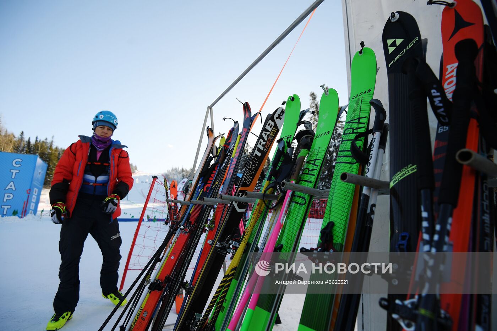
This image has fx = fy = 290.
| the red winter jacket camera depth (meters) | 2.34 |
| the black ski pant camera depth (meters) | 2.22 |
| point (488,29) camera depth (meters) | 1.13 |
